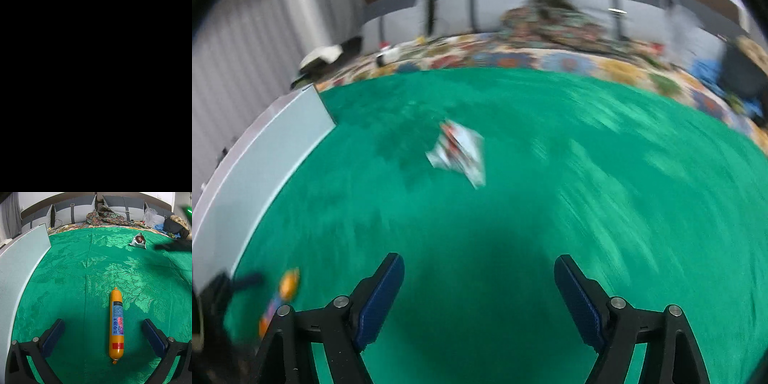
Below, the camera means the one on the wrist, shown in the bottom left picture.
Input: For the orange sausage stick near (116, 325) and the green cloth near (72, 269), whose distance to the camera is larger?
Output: The green cloth
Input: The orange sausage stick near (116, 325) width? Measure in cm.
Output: 1.5 cm
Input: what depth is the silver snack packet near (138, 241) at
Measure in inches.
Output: 8.9 in
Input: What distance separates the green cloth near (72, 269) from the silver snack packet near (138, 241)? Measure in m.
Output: 0.207 m
